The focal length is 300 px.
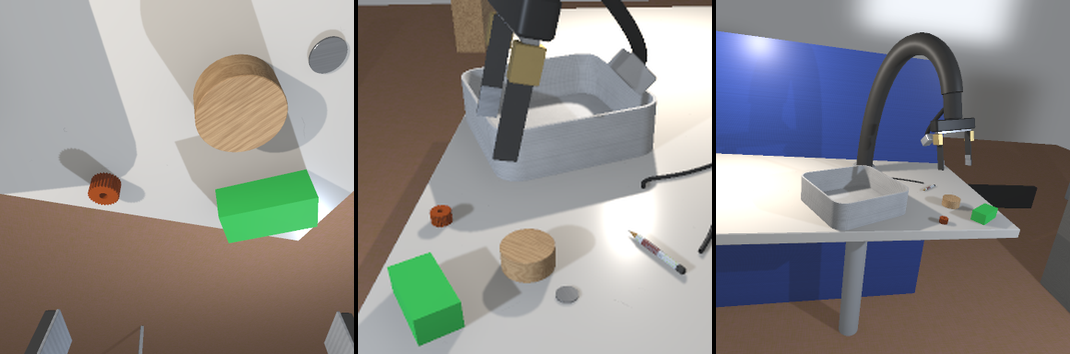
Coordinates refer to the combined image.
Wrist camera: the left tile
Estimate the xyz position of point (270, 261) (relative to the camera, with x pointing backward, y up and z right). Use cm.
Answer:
(-208.0, -60.6, 67.4)

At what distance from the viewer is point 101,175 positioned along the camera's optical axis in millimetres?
250

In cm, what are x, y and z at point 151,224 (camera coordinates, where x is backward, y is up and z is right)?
(-172.1, -27.5, -14.6)

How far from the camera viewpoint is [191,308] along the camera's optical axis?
273.3cm

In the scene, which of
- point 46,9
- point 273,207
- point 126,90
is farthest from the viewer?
point 273,207

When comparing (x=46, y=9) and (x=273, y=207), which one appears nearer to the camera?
(x=46, y=9)

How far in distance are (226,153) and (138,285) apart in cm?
228.5

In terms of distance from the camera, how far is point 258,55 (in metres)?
0.18

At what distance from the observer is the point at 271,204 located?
0.783 feet

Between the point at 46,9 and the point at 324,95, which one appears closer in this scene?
the point at 46,9

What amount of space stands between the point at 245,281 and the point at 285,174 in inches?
89.47

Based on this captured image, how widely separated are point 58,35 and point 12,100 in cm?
5.9

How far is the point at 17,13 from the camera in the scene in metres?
0.16

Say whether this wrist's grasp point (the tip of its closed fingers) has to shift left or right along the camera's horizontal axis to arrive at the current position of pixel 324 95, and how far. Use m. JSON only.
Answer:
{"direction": "right", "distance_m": 0.093}

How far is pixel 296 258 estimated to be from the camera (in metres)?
2.05

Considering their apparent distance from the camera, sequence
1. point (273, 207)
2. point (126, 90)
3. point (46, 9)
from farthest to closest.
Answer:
point (273, 207), point (126, 90), point (46, 9)

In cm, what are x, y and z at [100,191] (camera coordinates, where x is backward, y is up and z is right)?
(-24.7, -1.2, -6.2)

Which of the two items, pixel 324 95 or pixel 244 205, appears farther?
pixel 244 205

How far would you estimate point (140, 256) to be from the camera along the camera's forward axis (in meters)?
1.99

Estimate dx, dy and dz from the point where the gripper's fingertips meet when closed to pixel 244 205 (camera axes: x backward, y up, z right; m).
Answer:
(-0.128, 0.036, 0.049)

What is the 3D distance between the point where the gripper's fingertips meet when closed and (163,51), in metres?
0.15

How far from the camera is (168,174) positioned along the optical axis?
254 mm

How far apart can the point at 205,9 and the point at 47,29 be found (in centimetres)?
8.8

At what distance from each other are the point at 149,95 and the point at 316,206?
0.16 m

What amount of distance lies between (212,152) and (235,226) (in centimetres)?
7.1

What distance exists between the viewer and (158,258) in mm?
2019
